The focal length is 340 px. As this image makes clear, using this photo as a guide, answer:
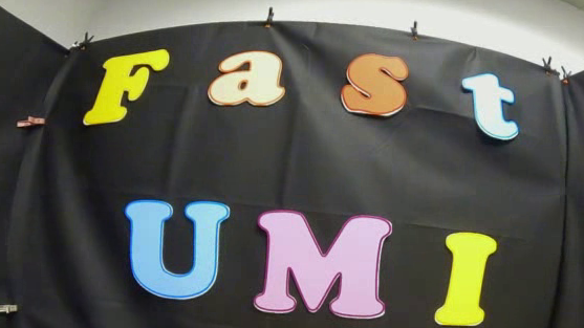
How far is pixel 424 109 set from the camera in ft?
3.268

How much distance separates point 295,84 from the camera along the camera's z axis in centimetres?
103.0

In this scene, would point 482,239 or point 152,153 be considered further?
point 152,153

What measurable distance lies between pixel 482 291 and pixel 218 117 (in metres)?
0.978

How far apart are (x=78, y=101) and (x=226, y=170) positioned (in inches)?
23.35

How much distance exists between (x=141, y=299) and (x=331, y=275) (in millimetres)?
580

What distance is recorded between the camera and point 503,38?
45.97 inches

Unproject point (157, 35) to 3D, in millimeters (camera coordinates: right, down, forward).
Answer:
(-464, -527, 1012)

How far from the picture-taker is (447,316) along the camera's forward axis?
30.23 inches

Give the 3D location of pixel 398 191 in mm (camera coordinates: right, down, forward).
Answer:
(297, 81, 906)

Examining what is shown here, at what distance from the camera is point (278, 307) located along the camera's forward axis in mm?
829

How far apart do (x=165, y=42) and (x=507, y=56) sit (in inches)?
49.15

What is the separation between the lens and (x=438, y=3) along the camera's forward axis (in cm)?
132.8

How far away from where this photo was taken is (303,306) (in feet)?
2.696

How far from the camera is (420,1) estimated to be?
4.348ft

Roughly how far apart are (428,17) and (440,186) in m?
0.924

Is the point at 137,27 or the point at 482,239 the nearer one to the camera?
the point at 482,239

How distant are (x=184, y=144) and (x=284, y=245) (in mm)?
453

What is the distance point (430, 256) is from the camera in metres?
0.834

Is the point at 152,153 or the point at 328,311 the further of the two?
the point at 152,153

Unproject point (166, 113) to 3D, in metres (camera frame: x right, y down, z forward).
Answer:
(-0.387, -0.193, 0.985)
